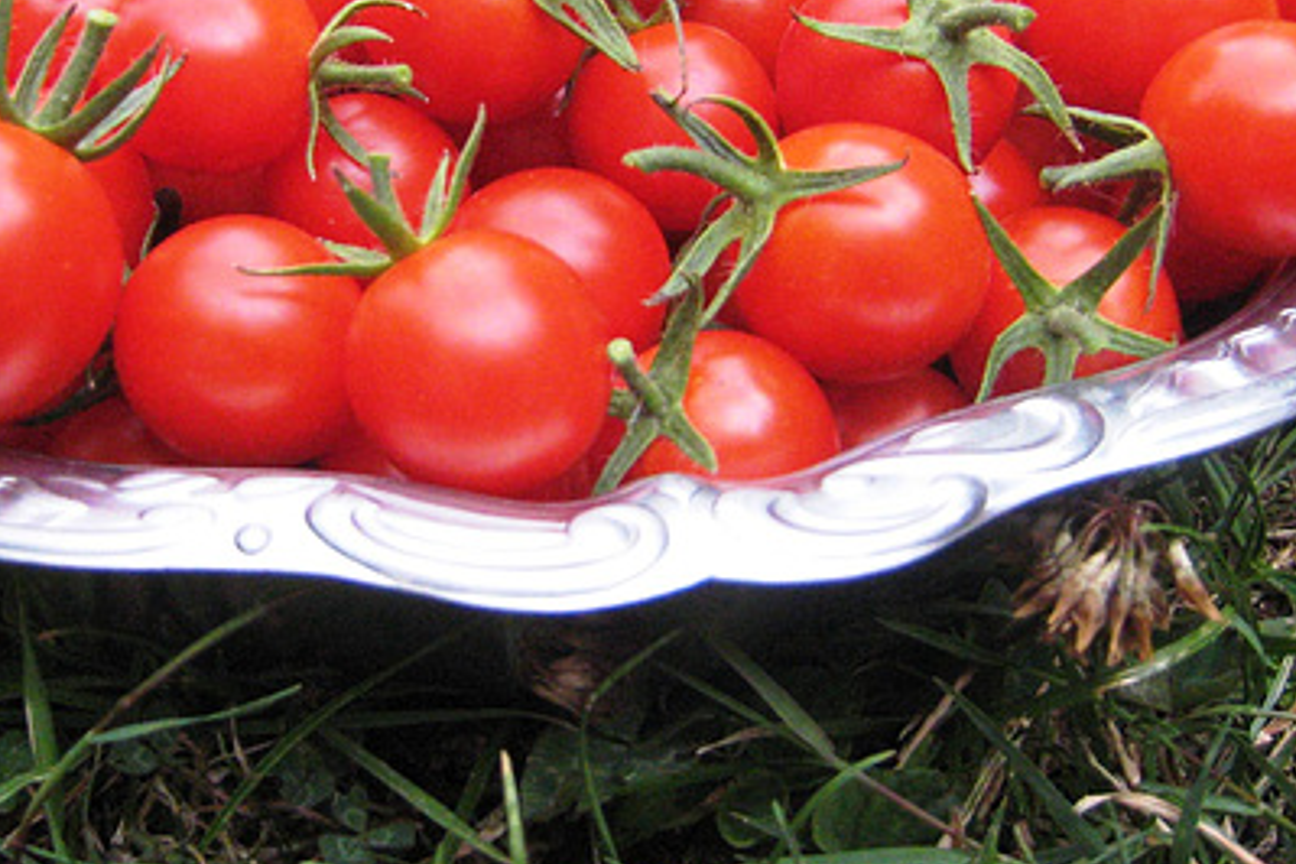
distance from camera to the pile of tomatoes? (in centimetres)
26.1
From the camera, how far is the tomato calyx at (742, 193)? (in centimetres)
25.2
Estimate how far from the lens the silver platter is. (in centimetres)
21.7
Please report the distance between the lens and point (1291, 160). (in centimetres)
25.2
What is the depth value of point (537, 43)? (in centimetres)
26.1
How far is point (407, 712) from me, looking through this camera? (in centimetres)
25.5
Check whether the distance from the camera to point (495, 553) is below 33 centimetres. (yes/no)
yes
